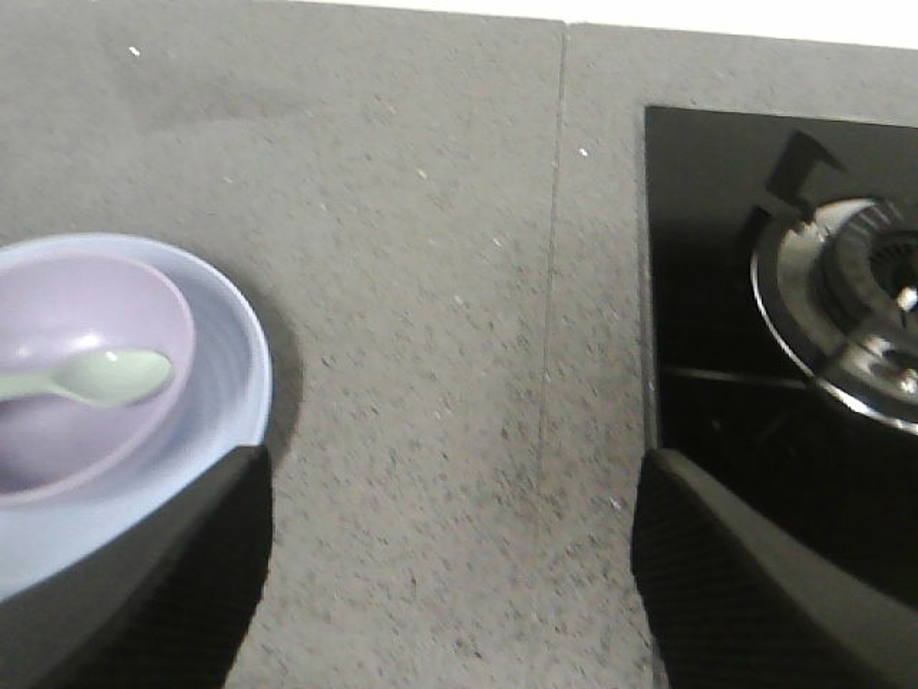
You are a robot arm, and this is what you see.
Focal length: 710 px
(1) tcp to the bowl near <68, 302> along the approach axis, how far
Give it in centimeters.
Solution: 26.1
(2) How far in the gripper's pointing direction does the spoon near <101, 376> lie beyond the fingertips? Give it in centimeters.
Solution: 22.9
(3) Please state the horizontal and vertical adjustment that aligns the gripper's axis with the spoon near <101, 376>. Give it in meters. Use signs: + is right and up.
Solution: (-0.179, -0.085)
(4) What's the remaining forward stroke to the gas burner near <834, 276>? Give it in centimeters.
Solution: 27.6
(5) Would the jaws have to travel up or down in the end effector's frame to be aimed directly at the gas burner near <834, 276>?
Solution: down
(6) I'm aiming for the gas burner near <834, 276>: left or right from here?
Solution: right
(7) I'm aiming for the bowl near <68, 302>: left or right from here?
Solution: left
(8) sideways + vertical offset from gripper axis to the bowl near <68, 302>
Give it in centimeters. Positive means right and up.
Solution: (-20.5, -5.5)
